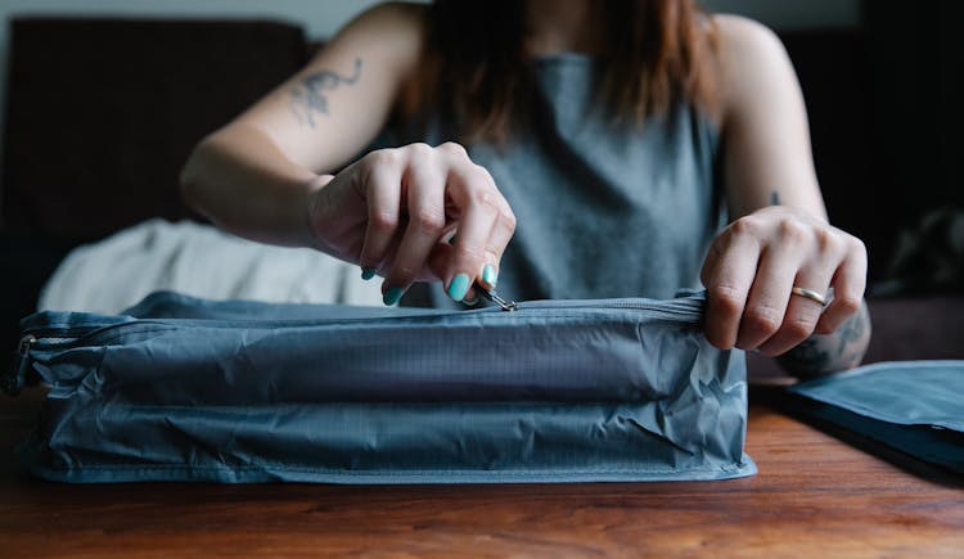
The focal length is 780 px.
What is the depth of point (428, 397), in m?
0.379
